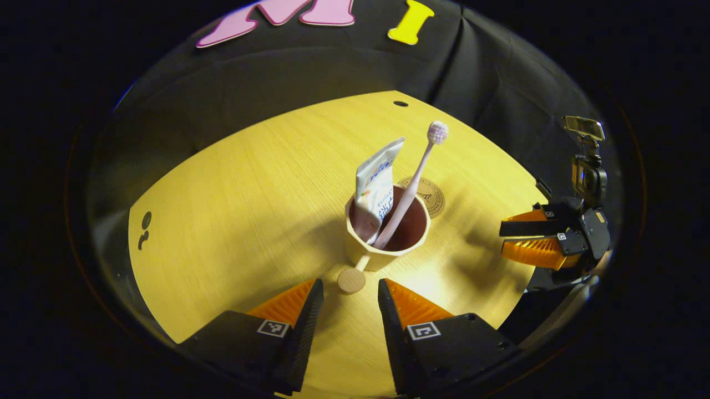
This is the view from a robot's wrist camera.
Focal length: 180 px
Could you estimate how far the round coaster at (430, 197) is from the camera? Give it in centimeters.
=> around 28.6 centimeters
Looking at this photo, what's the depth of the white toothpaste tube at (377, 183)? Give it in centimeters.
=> around 12.5 centimeters
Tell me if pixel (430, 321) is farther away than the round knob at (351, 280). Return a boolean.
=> false
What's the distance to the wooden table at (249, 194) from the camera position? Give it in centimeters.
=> around 26.2 centimeters
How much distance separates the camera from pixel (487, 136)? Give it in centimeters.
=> around 65.2 centimeters
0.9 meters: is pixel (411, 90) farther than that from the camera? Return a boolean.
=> false
